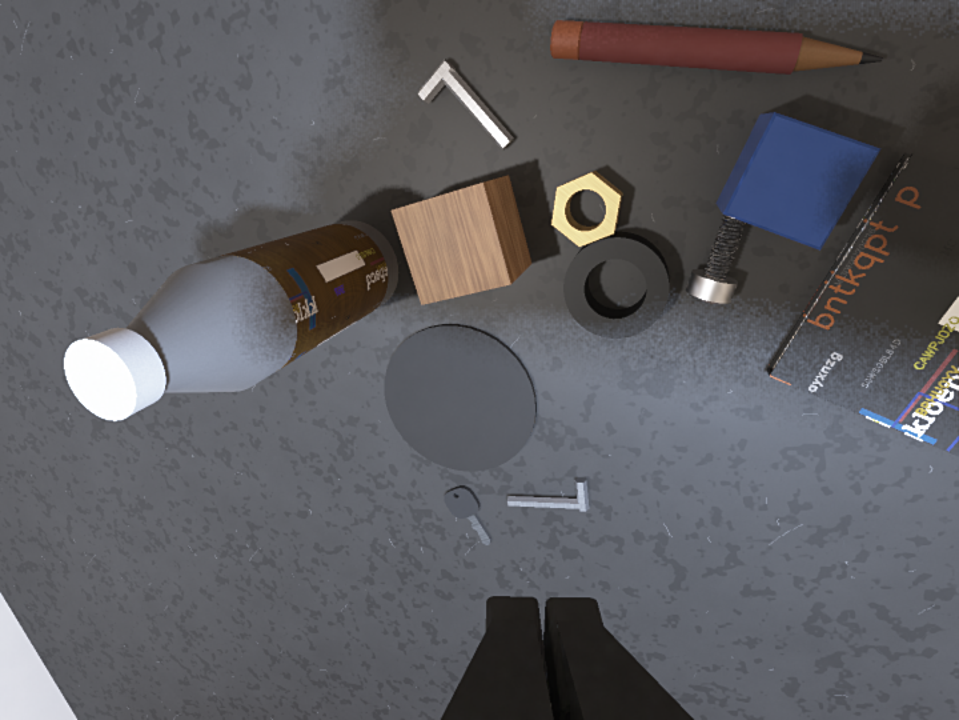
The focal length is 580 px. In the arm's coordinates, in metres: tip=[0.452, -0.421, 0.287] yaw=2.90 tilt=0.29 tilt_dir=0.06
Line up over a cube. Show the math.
Cube: pixel (464, 240)
Spot straight below the gripper: (628, 282)
Offset right in the image ≈ -0.079 m
Offset up in the image ≈ 0.027 m
Image right, in the arm's axes = (cos(yaw), sin(yaw)) = (cos(2.90), sin(2.90)) = (-0.971, 0.239)
Image up, in the arm's axes = (-sin(yaw), cos(yaw)) = (-0.239, -0.971)
Move = offset right · image right + offset up · image up = -0.079 · (-0.971, 0.239) + 0.027 · (-0.239, -0.971) = (0.070, -0.045) m
Goal = tip + move = (0.452, -0.421) + (0.070, -0.045) = (0.522, -0.466) m
Length of the move = √(0.070² + (-0.045)²) = 0.083 m
Lined up to begin with (within 0.02 m)? 0.083 ≥ 0.02, so no
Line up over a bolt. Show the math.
Bolt: pixel (718, 268)
Spot straight below the gripper: (628, 282)
Offset right in the image ≈ 0.043 m
Offset up in the image ≈ 0.015 m
Image right, in the arm's axes = (cos(yaw), sin(yaw)) = (cos(2.90), sin(2.90)) = (-0.971, 0.239)
Image up, in the arm's axes = (-sin(yaw), cos(yaw)) = (-0.239, -0.971)
Move = offset right · image right + offset up · image up = 0.043 · (-0.971, 0.239) + 0.015 · (-0.239, -0.971) = (-0.045, -0.004) m
Goal = tip + move = (0.452, -0.421) + (-0.045, -0.004) = (0.407, -0.425) m
Length of the move = √((-0.045)² + (-0.004)²) = 0.045 m
Lined up to begin with (within 0.02 m)? 0.045 ≥ 0.02, so no
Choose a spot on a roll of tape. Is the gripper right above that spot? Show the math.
Roll of tape: pixel (609, 316)
Spot straight below the gripper: (628, 282)
Offset right in the image ≈ -0.008 m
Offset up in the image ≈ -0.015 m
Image right, in the arm's axes = (cos(yaw), sin(yaw)) = (cos(2.90), sin(2.90)) = (-0.971, 0.239)
Image up, in the arm's axes = (-sin(yaw), cos(yaw)) = (-0.239, -0.971)
Move = offset right · image right + offset up · image up = -0.008 · (-0.971, 0.239) + (-0.015) · (-0.239, -0.971) = (0.011, 0.013) m
Goal = tip + move = (0.452, -0.421) + (0.011, 0.013) = (0.463, -0.408) m
Length of the move = √(0.011² + 0.013²) = 0.017 m
Lined up (within 0.02 m)? 0.017 < 0.02, so yes
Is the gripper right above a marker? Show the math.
Marker: pixel (698, 47)
Spot straight below the gripper: (628, 282)
Offset right in the image ≈ 0.019 m
Offset up in the image ≈ 0.112 m
Image right, in the arm's axes = (cos(yaw), sin(yaw)) = (cos(2.90), sin(2.90)) = (-0.971, 0.239)
Image up, in the arm's axes = (-sin(yaw), cos(yaw)) = (-0.239, -0.971)
Move = offset right · image right + offset up · image up = 0.019 · (-0.971, 0.239) + 0.112 · (-0.239, -0.971) = (-0.045, -0.104) m
Goal = tip + move = (0.452, -0.421) + (-0.045, -0.104) = (0.407, -0.525) m
Length of the move = √((-0.045)² + (-0.104)²) = 0.113 m
Lined up (within 0.02 m)? 0.113 ≥ 0.02, so no
